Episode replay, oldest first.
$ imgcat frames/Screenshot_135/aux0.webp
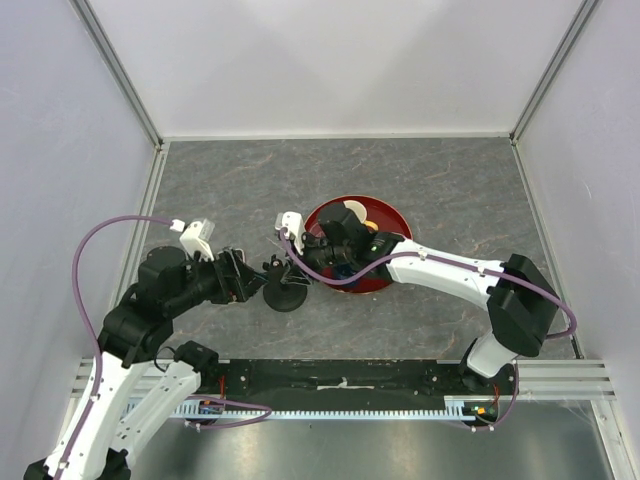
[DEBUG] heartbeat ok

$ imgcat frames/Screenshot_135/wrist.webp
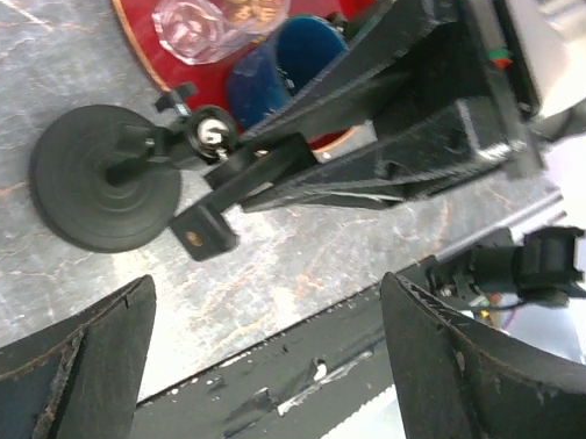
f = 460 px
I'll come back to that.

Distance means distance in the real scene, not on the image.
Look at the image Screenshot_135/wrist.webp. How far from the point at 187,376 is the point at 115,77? 0.250 m.
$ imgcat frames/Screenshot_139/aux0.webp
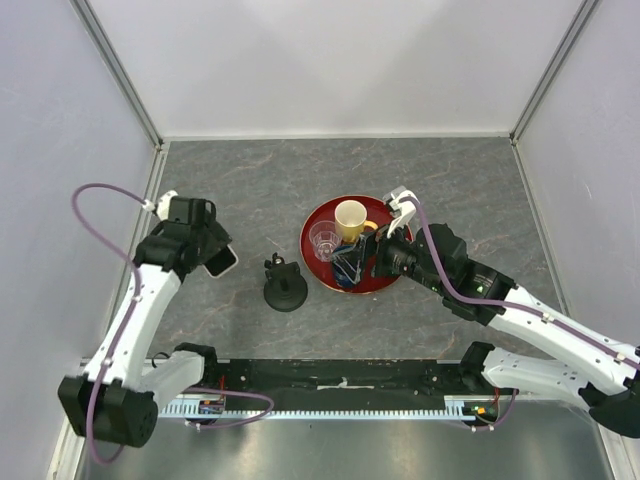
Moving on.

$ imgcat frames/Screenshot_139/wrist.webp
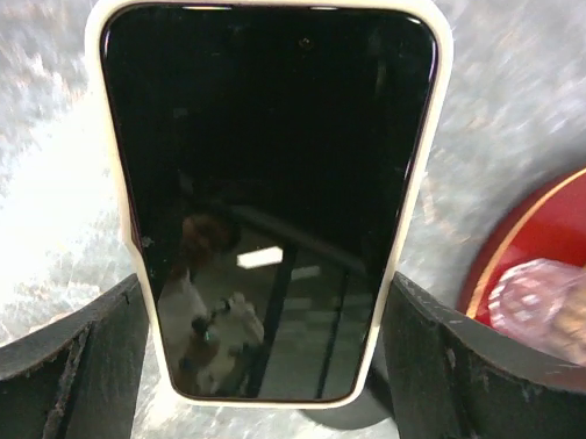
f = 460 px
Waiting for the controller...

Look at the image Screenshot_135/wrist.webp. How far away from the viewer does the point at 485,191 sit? 0.665 m.
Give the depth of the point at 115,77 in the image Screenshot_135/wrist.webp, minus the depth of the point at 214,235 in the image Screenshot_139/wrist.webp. 0.232 m.
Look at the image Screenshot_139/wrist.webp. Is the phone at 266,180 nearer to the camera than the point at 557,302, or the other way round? The phone at 266,180.
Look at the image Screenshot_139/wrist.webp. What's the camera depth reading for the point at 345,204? 0.121 m.
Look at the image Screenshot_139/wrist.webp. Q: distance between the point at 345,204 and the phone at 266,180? 0.022 m.
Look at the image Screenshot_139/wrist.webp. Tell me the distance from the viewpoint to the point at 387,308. 0.138 m.
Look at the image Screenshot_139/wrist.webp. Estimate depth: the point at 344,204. 0.121 m.
